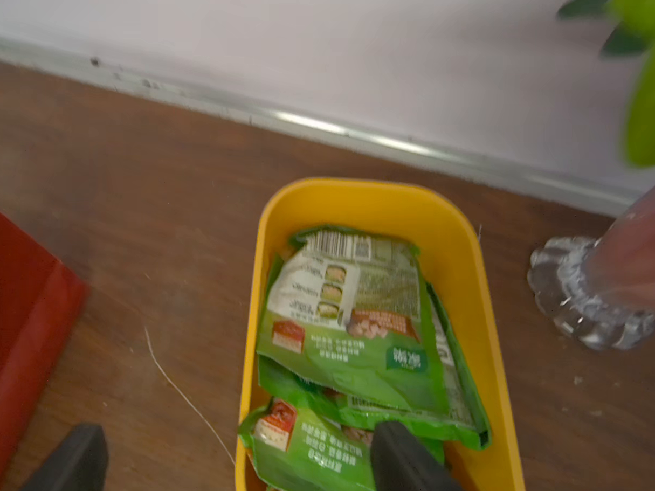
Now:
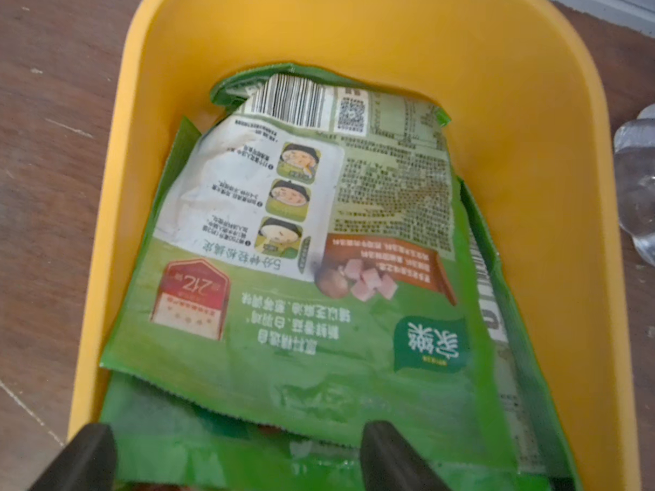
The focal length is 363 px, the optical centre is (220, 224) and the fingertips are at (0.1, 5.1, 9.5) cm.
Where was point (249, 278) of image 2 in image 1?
[314, 329]
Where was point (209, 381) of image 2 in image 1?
[295, 365]
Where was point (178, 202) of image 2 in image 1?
[276, 293]
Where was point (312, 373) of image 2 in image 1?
[346, 369]
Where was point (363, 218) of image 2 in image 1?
[370, 301]
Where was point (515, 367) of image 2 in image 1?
[457, 377]
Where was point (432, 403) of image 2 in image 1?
[407, 386]
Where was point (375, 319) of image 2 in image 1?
[377, 347]
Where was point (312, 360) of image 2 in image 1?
[346, 364]
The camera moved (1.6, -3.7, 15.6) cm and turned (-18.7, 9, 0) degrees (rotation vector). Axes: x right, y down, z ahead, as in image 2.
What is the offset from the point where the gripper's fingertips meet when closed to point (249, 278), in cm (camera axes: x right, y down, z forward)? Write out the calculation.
Match in image 1: (314, 329)
Lens distortion: small, but non-square pixels can throw off triangulation
Depth ≈ 12.5 cm
Right of the camera = (x - centre x) * depth / focal length = (249 - 220) * 12.5 / 363 = 1.0 cm
Down from the camera = (y - centre y) * depth / focal length = (278 - 224) * 12.5 / 363 = 1.9 cm
From the fingertips = (right, down, depth) - fingertips = (1.0, 1.9, 12.5) - (0.1, 5.1, 9.5) = (0.9, -3.2, 3.0) cm
Between the fingers? no
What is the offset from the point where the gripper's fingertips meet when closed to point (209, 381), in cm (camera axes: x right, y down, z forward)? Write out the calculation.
Match in image 1: (295, 365)
Lens distortion: small
With the camera's turn undone = (295, 365) rotated by (18.7, -9, 0) degrees = (234, 238)
Disparity in y = 238 - 381 = -143 px
Pixels from centre = 238 - 224 = 14 px
Depth = (focal length * move down - pixels from centre * move ahead) / disparity = (363 * (-3.7) - 14 * 15.6) / (-143) = (-1343.1 - 218.4) / (-143) = -1561.5 / (-143) = 10.9 cm
Right of the camera ≈ -0.3 cm
Down from the camera ≈ 4.4 cm
From the fingertips = (right, down, depth) - fingertips = (-0.3, 4.4, 10.9) - (0.1, 5.1, 9.5) = (-0.4, -0.7, 1.4) cm
Between the fingers? no
